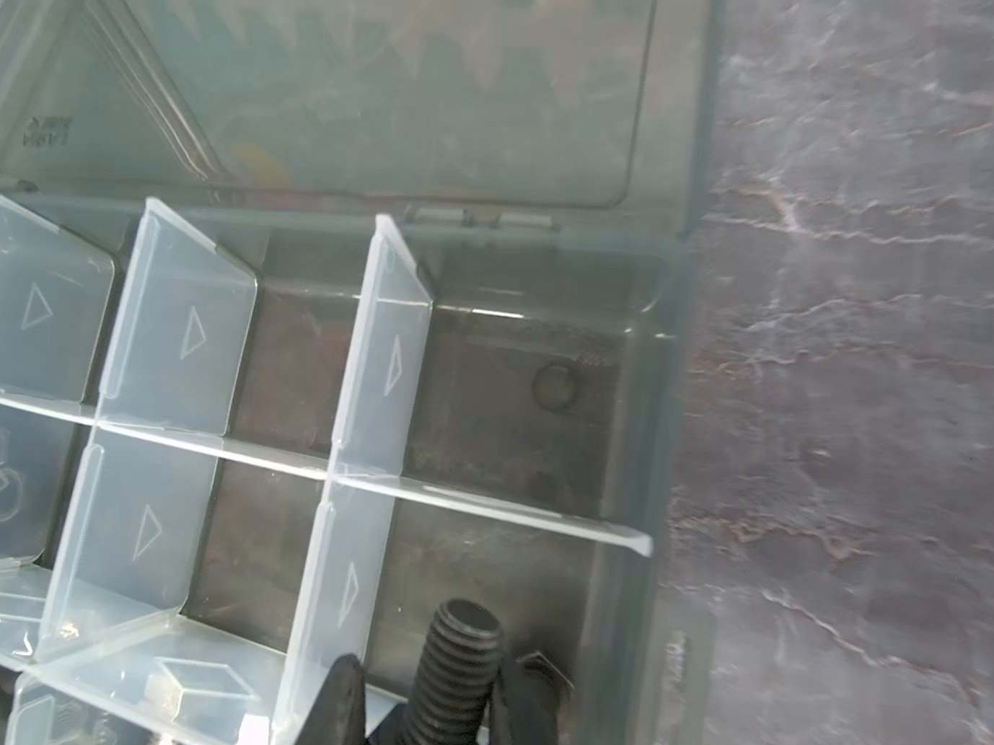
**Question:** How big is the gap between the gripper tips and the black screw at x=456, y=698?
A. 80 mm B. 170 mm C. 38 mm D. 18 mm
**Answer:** D

